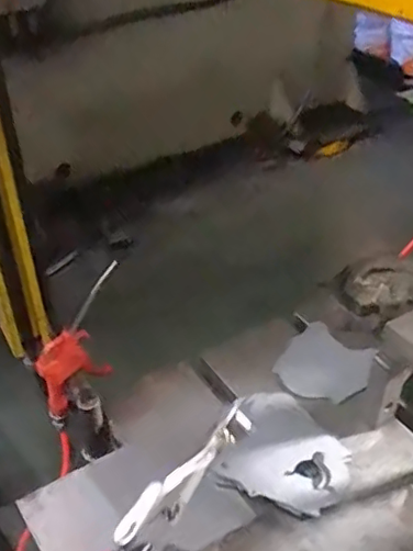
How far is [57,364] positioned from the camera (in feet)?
2.40

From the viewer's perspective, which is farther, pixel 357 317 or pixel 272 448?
pixel 357 317

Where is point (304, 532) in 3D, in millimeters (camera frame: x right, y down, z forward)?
(98, 256, 617)

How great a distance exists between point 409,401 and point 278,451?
18.3 centimetres

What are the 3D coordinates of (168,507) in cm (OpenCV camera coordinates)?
(-3.1, 18.8, 50.1)

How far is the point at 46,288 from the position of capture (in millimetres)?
2649

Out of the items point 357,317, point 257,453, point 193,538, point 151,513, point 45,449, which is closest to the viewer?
point 151,513

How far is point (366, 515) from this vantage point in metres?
0.63

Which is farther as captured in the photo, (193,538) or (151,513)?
(193,538)

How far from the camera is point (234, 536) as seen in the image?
0.61 m

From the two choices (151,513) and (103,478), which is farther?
(103,478)

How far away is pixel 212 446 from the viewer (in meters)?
0.54

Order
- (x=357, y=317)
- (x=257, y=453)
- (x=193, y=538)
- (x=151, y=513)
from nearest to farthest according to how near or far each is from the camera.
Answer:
(x=151, y=513) → (x=193, y=538) → (x=257, y=453) → (x=357, y=317)

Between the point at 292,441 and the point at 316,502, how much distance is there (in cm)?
7.7

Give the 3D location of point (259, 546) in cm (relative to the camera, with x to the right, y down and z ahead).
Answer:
(5.2, 26.4, 60.4)

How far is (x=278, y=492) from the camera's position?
2.125 ft

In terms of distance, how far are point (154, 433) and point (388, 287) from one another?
384 mm

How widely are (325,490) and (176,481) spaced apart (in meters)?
0.21

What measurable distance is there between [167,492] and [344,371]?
1.192 feet

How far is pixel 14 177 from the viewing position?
69.2cm

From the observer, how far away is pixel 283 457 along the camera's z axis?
0.68 metres

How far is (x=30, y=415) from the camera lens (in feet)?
6.40

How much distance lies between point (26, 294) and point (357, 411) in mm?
415
